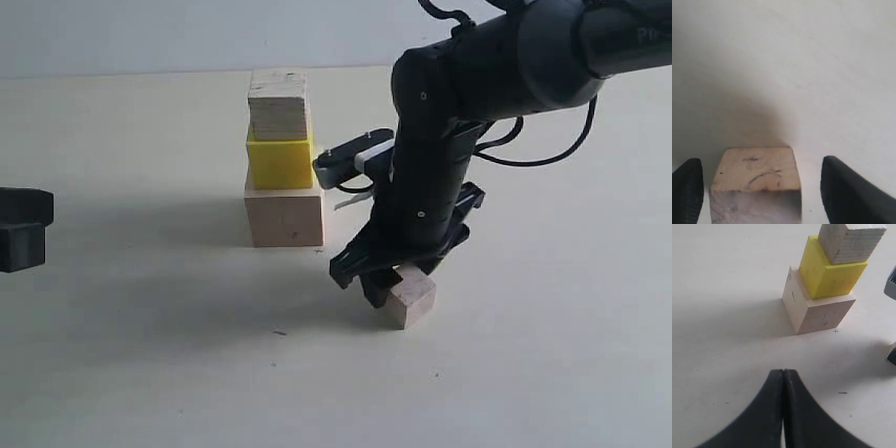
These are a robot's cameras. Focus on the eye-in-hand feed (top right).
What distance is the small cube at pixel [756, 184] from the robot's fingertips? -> approx 14mm
